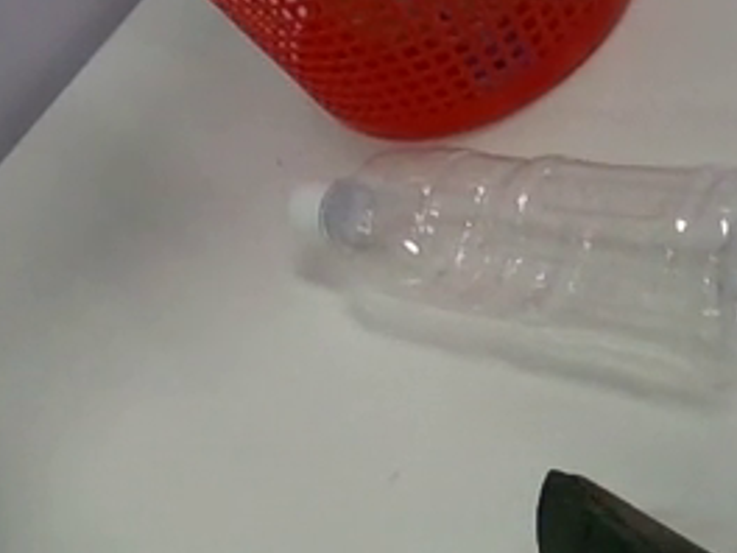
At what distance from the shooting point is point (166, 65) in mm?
698

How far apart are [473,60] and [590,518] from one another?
1.235 feet

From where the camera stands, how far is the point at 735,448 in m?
0.372

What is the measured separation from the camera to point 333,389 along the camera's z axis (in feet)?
1.553

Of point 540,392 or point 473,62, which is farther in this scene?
point 473,62

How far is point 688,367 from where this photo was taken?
0.397 meters

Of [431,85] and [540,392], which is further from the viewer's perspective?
[431,85]

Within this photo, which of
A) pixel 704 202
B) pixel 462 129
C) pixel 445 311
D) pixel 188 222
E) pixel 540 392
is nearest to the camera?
pixel 704 202

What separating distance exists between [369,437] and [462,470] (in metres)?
0.048

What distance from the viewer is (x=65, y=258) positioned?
634 millimetres

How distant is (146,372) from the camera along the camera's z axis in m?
0.539

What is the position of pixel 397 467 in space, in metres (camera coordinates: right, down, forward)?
(0.011, 0.075, 0.433)

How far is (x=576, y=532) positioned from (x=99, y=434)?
0.433 metres

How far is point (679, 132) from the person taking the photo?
0.464 metres

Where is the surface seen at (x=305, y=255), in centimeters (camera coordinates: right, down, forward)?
(-3.1, -1.0, 53.0)

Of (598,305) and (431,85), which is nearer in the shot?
(598,305)

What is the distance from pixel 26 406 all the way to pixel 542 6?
326 mm

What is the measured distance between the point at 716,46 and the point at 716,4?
25mm

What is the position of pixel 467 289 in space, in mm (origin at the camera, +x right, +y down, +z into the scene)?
(39, 6, 453)

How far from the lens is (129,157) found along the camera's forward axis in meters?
0.659

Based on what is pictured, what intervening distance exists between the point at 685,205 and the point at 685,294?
0.157ft

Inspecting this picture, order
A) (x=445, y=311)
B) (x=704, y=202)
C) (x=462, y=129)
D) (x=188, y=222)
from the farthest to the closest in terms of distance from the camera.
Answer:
1. (x=188, y=222)
2. (x=462, y=129)
3. (x=445, y=311)
4. (x=704, y=202)

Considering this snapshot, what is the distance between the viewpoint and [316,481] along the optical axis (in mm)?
449
